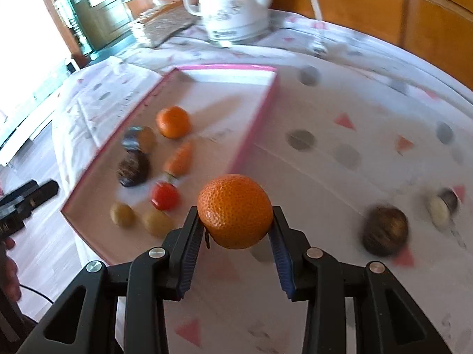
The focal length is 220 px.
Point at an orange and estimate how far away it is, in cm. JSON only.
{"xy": [234, 207], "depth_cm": 9.5}
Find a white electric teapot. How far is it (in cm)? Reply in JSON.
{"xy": [232, 7], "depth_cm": 35.1}
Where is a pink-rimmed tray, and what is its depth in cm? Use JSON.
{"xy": [225, 100], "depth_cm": 29.8}
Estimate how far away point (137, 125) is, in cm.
30.3
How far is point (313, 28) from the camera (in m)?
0.377
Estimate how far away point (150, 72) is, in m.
0.420
